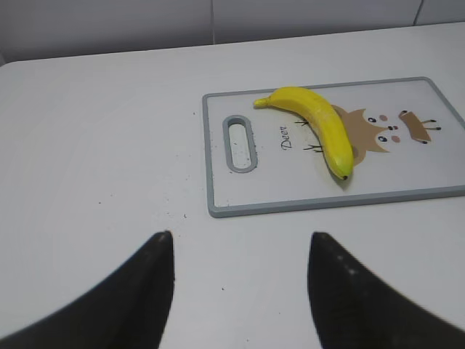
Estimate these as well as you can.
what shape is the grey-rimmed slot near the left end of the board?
it's a long oval with rounded ends.
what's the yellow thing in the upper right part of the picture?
it's a banana.
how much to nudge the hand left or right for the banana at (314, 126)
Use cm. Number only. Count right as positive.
10.3
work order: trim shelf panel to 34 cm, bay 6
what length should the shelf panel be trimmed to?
34 cm
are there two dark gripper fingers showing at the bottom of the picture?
yes, there are two
